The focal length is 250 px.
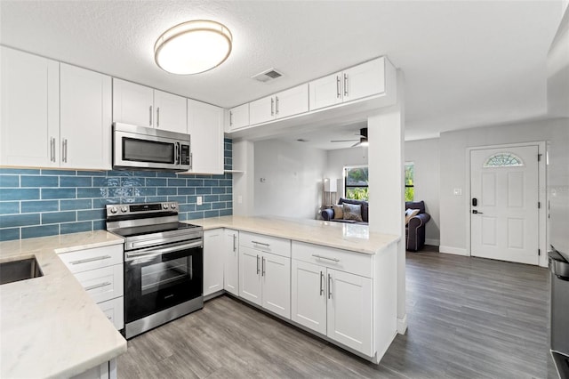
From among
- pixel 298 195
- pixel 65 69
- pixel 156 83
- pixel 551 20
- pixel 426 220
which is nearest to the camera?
pixel 551 20

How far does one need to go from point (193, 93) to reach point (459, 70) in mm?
2744

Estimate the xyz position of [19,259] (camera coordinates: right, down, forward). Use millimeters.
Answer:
(-1743, 458, 1671)

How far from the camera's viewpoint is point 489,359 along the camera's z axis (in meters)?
1.99

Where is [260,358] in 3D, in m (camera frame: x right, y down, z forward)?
(-0.18, 1.32, 2.00)

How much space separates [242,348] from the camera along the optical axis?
6.94 feet

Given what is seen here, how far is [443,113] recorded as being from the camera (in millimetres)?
3836

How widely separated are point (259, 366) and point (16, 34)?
115 inches

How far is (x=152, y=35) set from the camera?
1.76m

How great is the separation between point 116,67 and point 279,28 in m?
1.55

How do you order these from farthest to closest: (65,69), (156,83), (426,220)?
1. (426,220)
2. (156,83)
3. (65,69)

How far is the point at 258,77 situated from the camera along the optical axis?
2453 mm

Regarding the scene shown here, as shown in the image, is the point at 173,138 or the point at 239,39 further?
the point at 173,138

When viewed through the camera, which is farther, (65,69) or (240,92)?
(240,92)

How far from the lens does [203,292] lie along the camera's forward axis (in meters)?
2.79

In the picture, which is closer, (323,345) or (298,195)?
(323,345)

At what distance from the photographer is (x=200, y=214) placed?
3.44m

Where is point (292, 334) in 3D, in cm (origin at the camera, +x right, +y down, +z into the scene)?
(8, 132, 231)

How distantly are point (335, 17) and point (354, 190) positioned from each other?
6.19m

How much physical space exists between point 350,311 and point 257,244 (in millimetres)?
1130

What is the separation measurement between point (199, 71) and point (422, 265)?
4.41m

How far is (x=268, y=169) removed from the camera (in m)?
5.68

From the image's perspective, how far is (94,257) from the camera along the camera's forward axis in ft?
6.71
